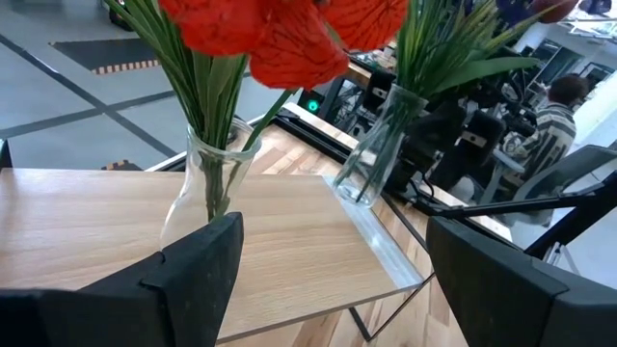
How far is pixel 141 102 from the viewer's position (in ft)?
7.47

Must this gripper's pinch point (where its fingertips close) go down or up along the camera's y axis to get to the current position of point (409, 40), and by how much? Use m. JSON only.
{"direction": "up", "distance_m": 0.164}

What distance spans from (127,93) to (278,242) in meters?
2.45

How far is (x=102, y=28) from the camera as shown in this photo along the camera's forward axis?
9.357ft

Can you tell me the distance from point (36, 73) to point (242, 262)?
2626mm

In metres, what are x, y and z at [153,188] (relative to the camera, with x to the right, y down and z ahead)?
(-0.165, 0.013, 0.326)

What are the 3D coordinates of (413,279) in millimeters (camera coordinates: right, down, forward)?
(122, 122, 370)

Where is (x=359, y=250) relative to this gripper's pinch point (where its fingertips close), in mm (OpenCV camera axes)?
(48, 70, 266)

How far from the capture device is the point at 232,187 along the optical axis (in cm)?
21.0

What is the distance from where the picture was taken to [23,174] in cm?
27.8

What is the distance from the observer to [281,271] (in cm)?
30.8

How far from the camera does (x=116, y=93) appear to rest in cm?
222.2

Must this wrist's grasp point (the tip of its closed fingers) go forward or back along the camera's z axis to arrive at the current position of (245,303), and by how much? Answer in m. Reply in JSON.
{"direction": "forward", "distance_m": 0.157}

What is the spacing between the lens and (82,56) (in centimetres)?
239.6

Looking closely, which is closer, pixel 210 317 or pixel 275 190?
pixel 210 317

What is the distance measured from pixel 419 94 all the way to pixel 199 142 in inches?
10.22

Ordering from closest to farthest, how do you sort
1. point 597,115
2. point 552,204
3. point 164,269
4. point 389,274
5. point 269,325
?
point 164,269
point 269,325
point 389,274
point 552,204
point 597,115

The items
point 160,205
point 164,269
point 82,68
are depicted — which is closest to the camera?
point 164,269

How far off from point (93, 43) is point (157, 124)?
1151 mm

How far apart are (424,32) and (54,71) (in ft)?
8.87

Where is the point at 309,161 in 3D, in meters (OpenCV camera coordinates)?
(-0.002, -0.037, 0.784)

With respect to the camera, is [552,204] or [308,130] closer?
[552,204]

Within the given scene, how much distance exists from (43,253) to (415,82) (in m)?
0.37

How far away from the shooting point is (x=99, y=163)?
1707 mm

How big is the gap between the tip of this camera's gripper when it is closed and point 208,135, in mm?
101

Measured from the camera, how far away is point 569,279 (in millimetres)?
66

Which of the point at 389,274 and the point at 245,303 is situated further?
the point at 389,274
